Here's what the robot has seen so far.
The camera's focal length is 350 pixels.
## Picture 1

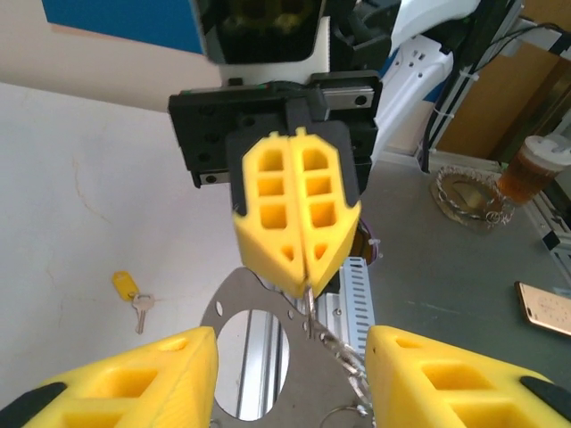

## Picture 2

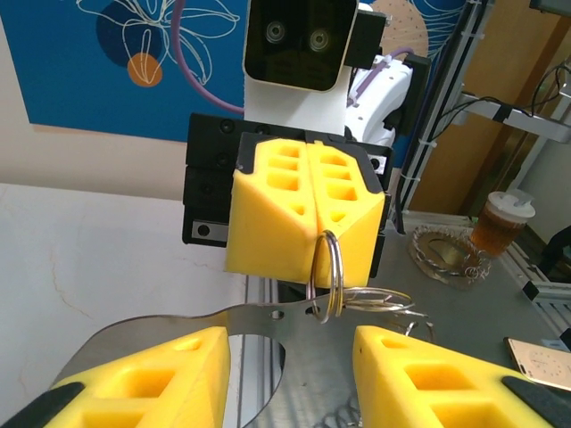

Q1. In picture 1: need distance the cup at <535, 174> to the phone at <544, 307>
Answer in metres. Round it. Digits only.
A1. 0.28

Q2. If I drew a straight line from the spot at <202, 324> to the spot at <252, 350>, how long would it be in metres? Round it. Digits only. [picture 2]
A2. 0.43

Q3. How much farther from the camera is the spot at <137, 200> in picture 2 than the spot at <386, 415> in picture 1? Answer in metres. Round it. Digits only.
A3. 0.67

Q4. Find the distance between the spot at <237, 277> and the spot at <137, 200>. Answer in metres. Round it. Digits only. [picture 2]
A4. 0.30

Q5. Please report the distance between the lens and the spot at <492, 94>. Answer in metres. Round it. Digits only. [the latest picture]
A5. 0.85

